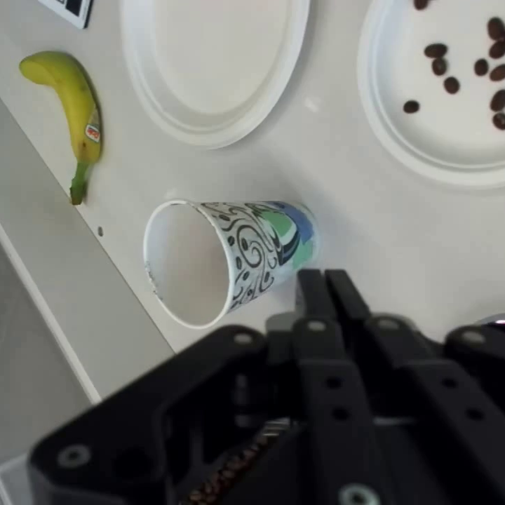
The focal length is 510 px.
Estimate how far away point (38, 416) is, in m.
0.455
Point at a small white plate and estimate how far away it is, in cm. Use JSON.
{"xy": [445, 141], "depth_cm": 31.5}
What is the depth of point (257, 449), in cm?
9.5
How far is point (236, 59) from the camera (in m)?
0.420
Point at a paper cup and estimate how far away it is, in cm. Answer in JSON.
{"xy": [205, 254], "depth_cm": 37.8}
